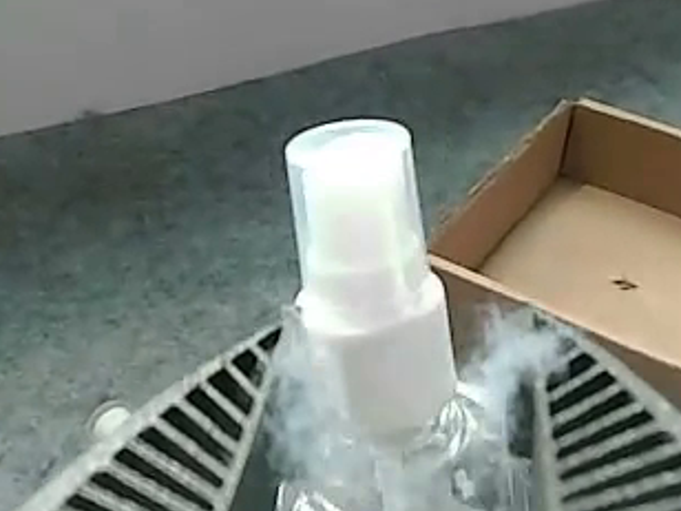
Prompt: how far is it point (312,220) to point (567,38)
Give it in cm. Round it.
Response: 55 cm.

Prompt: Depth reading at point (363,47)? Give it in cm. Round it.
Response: 58 cm.

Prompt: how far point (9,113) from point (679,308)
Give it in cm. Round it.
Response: 32 cm.

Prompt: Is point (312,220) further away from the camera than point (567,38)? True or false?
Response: False.

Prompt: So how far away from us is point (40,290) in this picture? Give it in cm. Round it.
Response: 41 cm.

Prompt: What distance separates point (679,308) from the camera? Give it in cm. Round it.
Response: 42 cm.

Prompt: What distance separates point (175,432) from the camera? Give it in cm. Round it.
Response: 11 cm.

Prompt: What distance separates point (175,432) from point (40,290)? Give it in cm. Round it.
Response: 32 cm.

